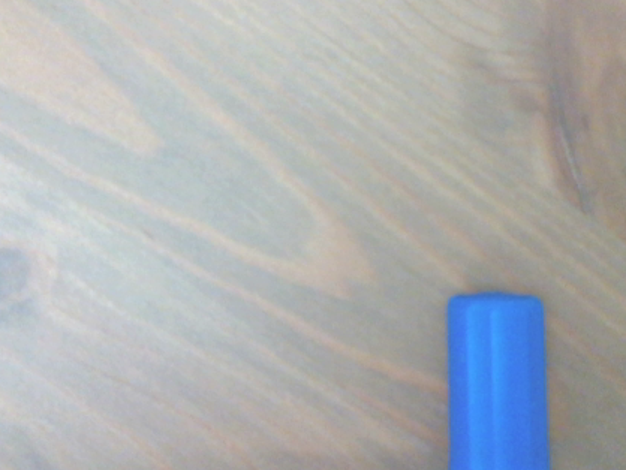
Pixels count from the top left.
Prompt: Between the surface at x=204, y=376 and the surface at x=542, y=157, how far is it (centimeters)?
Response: 6.5 cm

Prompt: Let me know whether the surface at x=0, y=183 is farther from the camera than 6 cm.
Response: yes

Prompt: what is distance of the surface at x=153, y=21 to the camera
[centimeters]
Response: 14.3 cm

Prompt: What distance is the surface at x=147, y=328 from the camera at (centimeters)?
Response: 14.5 cm

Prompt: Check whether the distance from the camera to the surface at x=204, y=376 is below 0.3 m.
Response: yes

